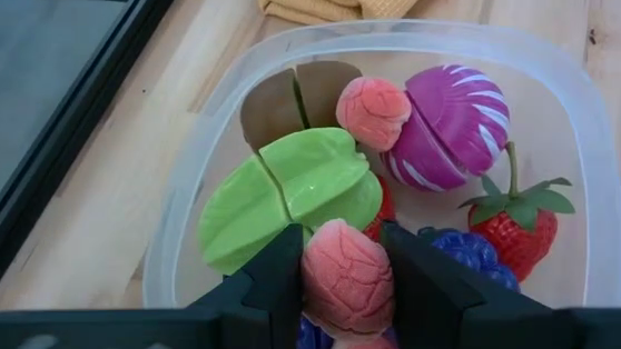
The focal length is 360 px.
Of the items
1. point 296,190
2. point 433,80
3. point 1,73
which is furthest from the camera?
point 1,73

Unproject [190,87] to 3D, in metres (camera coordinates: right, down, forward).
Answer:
(-0.090, -0.066, 0.271)

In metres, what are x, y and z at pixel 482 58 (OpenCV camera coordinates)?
(0.076, -0.052, 0.160)

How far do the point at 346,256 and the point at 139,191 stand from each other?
0.649 feet

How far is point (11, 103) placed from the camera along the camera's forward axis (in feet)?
4.29

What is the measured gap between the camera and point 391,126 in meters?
0.14

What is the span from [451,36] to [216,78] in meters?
0.17

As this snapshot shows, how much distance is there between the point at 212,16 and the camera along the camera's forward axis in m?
0.30

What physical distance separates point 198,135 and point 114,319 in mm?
225

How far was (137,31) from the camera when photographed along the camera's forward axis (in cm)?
30.7

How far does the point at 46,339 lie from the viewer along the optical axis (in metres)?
0.04

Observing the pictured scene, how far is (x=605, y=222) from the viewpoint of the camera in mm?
160

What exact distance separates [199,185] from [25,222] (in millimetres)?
136

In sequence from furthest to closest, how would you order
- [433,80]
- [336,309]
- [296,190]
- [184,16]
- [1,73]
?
[1,73] > [184,16] > [433,80] > [296,190] > [336,309]

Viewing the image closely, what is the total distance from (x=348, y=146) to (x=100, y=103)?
23.9 cm

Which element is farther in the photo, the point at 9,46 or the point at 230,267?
the point at 9,46

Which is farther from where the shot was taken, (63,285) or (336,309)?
(63,285)

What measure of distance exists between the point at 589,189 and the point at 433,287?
0.14m

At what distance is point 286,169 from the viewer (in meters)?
0.13

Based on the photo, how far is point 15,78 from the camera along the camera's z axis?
4.504 feet

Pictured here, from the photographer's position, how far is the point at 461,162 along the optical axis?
140mm

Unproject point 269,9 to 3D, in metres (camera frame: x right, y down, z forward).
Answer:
(-0.031, -0.126, 0.274)

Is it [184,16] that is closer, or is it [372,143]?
[372,143]
